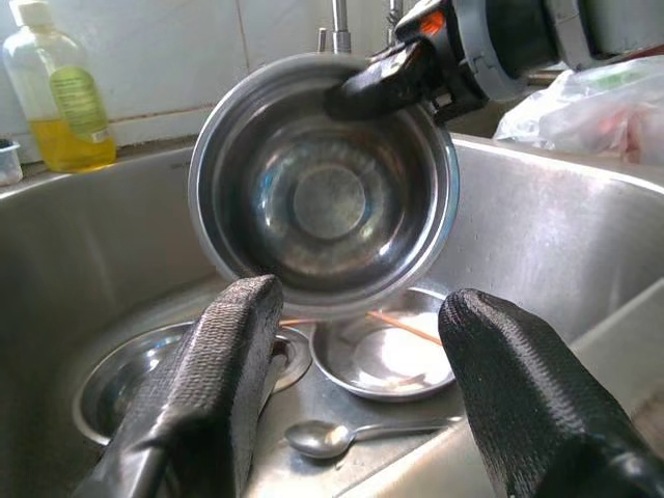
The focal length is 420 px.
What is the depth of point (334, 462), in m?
0.34
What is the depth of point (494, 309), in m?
0.09
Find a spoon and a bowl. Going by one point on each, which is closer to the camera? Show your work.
Spoon: at (334, 435), depth ≈ 35.4 cm
Bowl: at (327, 197), depth ≈ 30.3 cm
Depths: 30.3 < 35.4
Answer: bowl
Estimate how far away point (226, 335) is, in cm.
6.9
